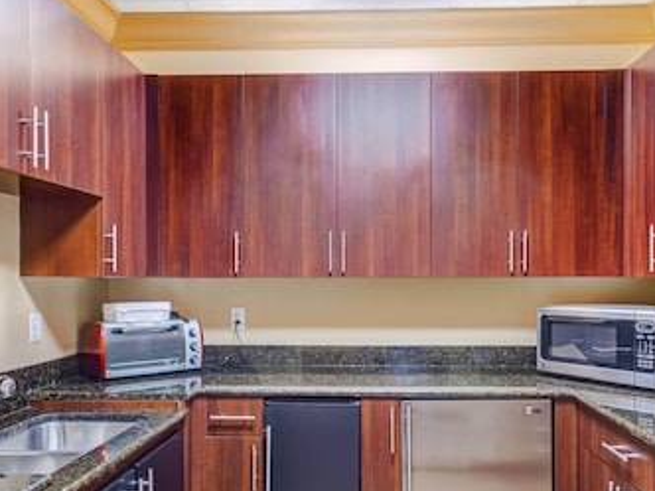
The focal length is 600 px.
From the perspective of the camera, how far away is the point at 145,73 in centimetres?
286

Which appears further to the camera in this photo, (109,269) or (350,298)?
(350,298)

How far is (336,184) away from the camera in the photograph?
2.71 m

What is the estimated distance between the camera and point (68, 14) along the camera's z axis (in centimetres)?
213

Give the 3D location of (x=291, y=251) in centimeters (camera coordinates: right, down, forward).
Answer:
(-16, 3, 272)

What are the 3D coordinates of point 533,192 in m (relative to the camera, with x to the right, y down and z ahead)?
(0.92, -0.23, 2.64)

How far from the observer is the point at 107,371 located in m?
2.64

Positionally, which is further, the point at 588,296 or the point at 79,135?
the point at 588,296

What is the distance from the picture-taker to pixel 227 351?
300 centimetres

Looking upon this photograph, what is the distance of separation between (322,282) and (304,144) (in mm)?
700

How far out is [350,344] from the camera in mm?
2987

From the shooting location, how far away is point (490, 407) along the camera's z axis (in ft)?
7.68

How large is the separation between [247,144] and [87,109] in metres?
0.71

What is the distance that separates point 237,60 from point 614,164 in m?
1.86

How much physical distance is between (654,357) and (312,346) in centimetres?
154

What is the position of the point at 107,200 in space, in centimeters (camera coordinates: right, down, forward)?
(-87, -17, 245)

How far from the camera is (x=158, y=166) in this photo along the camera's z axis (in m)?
2.79

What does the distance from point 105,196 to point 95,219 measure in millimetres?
101

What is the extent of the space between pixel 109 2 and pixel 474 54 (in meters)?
1.73

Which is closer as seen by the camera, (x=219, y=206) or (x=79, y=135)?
(x=79, y=135)

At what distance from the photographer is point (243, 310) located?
3.03 metres
